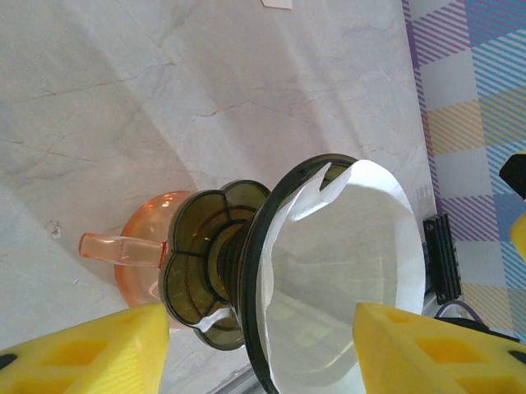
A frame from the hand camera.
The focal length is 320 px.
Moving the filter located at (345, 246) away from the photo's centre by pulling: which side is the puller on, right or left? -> Right
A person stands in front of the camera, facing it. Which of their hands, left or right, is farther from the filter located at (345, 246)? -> Right
